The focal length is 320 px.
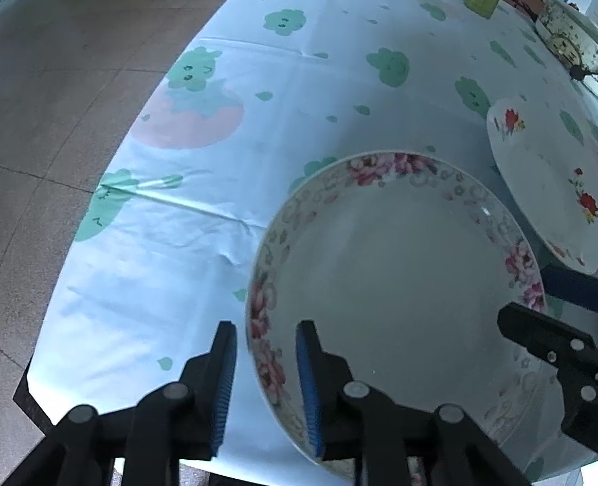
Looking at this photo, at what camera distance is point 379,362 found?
152mm

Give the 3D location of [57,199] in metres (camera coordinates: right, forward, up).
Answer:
(-0.997, 1.025, 0.192)

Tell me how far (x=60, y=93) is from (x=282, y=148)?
72.45 inches

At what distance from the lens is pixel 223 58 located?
24.1 centimetres

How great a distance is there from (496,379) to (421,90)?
9.59 inches

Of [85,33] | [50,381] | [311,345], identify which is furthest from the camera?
[85,33]

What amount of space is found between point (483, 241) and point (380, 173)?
3.18 inches

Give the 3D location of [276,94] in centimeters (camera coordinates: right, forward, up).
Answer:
(-1.5, 22.8, 11.7)

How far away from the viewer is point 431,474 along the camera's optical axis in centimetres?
5.5

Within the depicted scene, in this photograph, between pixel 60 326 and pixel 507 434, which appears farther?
pixel 60 326

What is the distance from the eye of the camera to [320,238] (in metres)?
0.160

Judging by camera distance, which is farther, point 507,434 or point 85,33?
point 85,33

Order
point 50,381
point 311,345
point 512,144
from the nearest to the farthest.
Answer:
point 311,345 → point 50,381 → point 512,144

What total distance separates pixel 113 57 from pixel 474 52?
6.110 feet

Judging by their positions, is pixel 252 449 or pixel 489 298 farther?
pixel 489 298

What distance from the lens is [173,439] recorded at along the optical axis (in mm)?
56

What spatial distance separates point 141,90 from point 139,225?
4.867 ft

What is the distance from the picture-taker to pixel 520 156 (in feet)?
0.800

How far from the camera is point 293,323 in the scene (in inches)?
5.69

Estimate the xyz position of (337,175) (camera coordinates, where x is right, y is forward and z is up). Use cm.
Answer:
(2.0, 15.6, 3.4)

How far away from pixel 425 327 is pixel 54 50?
2.583 m

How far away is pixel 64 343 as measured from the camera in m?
0.142

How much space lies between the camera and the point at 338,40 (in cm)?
26.9
